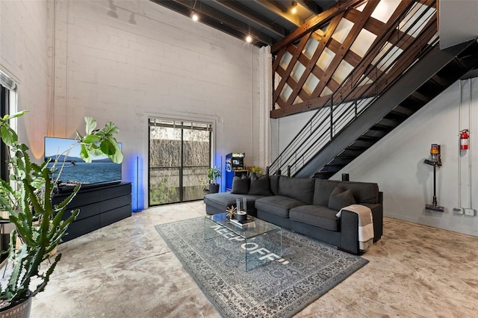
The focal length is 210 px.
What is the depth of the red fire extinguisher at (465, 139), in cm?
352.5
